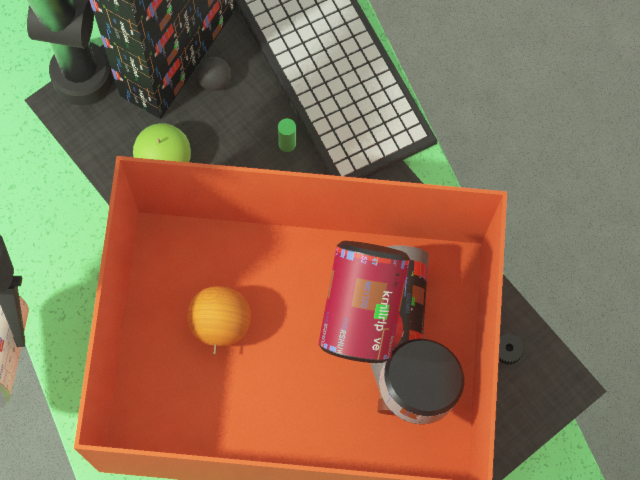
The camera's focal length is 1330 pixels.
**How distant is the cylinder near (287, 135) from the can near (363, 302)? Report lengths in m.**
0.28 meters

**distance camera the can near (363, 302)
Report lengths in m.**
1.29 meters

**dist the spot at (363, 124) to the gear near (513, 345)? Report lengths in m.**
0.31 meters

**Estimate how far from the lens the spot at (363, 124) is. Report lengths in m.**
1.54 meters

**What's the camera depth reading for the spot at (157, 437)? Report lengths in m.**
1.44 meters

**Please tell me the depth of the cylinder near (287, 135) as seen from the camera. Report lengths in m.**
1.50 meters

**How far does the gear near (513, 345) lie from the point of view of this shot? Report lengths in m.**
1.47 meters

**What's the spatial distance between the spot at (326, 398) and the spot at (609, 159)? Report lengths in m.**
1.22 meters

